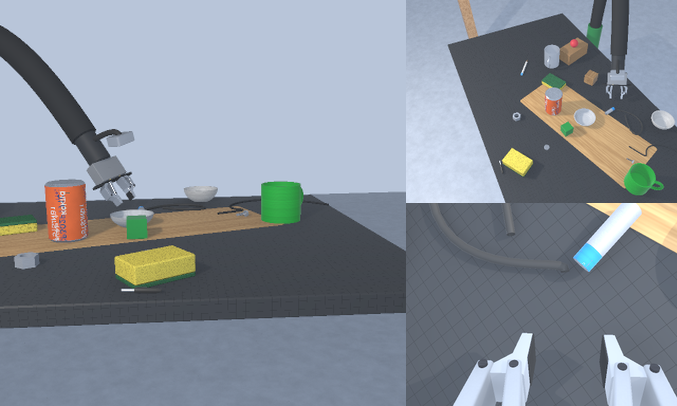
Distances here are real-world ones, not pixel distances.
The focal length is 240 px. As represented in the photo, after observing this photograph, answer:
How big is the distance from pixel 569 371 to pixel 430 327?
0.114m

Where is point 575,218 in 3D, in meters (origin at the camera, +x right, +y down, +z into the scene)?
(0.025, -0.061, 0.166)

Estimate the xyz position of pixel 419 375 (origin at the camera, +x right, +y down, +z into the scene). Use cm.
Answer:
(-9.5, 5.6, 19.5)

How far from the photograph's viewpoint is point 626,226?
0.145m

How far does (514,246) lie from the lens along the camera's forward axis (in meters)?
0.178

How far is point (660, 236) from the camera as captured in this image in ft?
0.489

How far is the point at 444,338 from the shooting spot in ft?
0.624

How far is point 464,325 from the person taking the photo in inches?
7.33

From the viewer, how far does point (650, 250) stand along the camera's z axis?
0.151 metres

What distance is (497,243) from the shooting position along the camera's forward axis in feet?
0.599

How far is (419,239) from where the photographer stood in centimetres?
20.2

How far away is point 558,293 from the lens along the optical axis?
0.547 feet

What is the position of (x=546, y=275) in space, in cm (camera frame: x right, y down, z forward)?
(0.4, -2.1, 17.0)

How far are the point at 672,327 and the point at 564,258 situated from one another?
8.4 cm

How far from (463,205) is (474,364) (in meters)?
0.125
